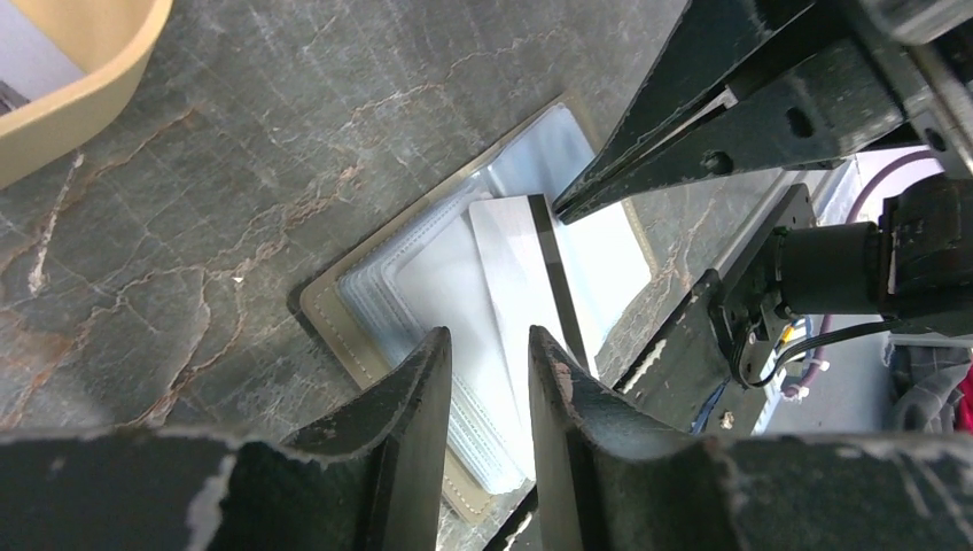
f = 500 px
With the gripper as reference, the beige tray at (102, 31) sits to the left.
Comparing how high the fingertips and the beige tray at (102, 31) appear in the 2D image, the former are lower.
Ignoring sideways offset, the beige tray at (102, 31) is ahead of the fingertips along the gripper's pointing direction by 3.4 cm.
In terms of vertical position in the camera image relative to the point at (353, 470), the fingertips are further up.
